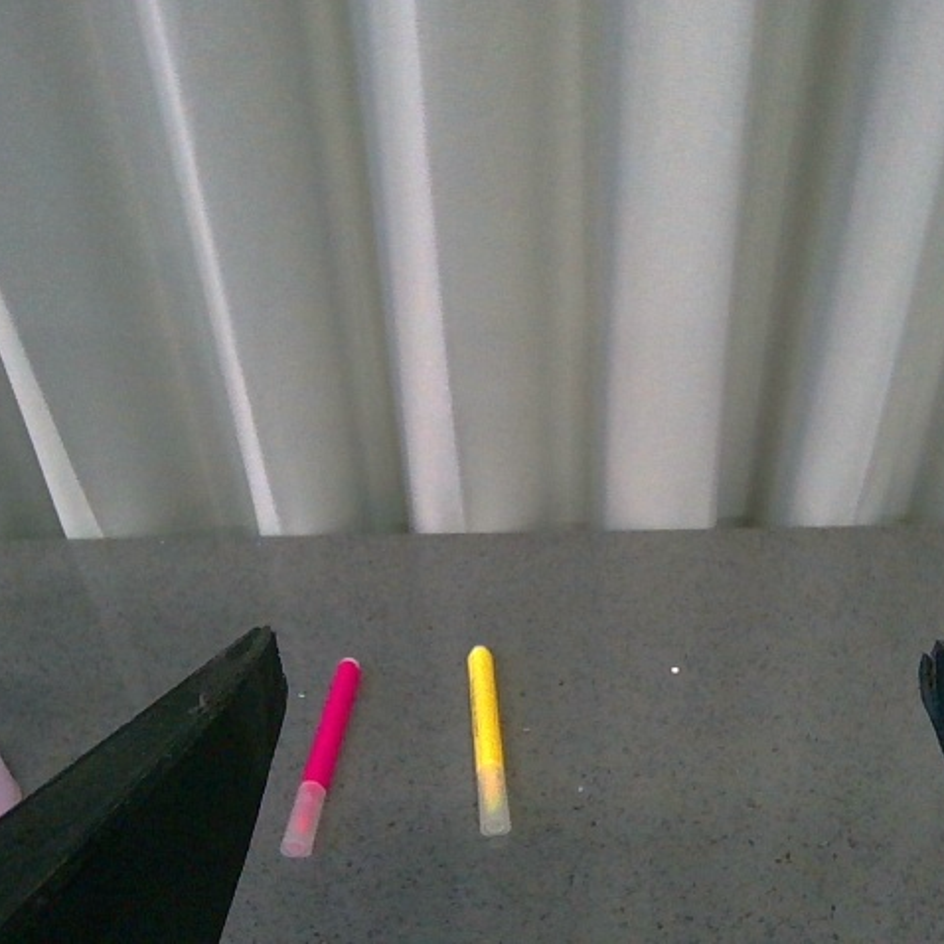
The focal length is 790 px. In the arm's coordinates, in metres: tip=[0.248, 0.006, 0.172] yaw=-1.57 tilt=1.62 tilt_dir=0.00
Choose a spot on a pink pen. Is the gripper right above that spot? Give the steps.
Pink pen: at (318, 775)
Going straight down, the gripper lands: below the image
Error right in the image: about -0.130 m
Error up in the image: about 0.228 m
Image right, in the arm's axes = (cos(yaw), sin(yaw)) = (cos(-1.57), sin(-1.57)) = (0.001, -1.000)
Image up, in the arm's axes = (-sin(yaw), cos(yaw)) = (1.000, 0.001)
Move = error right * image right + error up * image up = -0.130 * (0.001, -1.000) + 0.228 * (1.000, 0.001) = (0.228, 0.130) m
New position = tip + move = (0.248, 0.006) + (0.228, 0.130) = (0.476, 0.136) m
Length of the move = sqrt(0.228^2 + 0.130^2) = 0.262 m
Lined up (within 0.02 m)? 0.262 >= 0.02, so no
